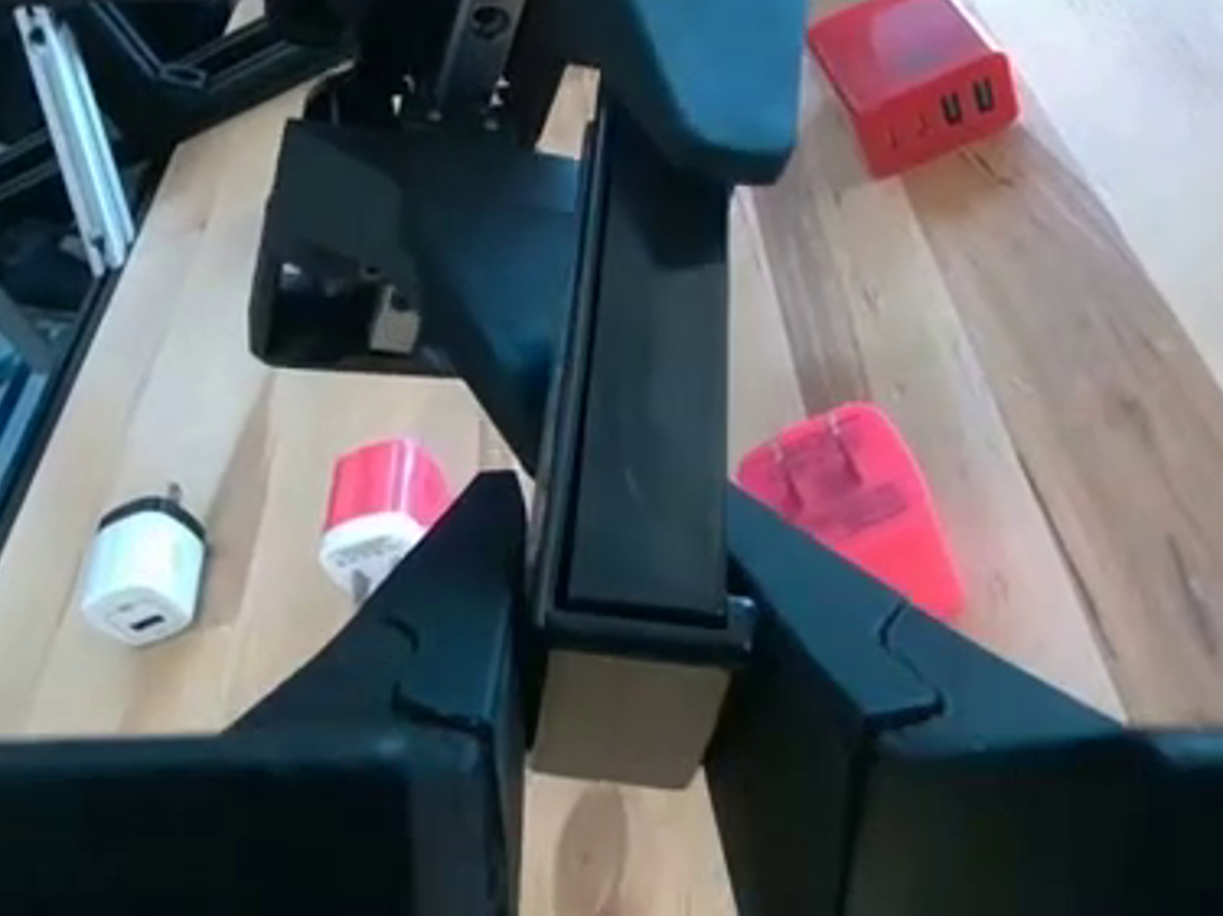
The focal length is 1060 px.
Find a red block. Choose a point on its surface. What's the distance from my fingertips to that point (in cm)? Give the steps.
Where the fingertips would meet: at (619, 511), depth ≈ 10.9 cm
Red block: at (911, 63), depth ≈ 31.0 cm
Forward = object depth - fingertip depth = 31.0 - 10.9 = 20.1 cm
Right of the fingertips ≈ 10.6 cm
Down from the fingertips ≈ -9.7 cm
Straight-line distance = sqrt(forward^2 + right^2 + down^2) = sqrt(20.1^2 + 10.6^2 + (-9.7)^2) = 24.7 cm
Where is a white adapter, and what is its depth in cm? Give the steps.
Location: (145, 568)
Opposite edges: (133, 644), (154, 496)
Span in pixels = sqrt((154 - 133)^2 + (644 - 496)^2) = 149 px
True span ≈ 4.7 cm
Distance = focal length * true span / span in pixels = 1060 * 4.7 / 149 = 33.4 cm
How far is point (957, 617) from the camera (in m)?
0.223
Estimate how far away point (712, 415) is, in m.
0.085
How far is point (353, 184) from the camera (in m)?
0.161
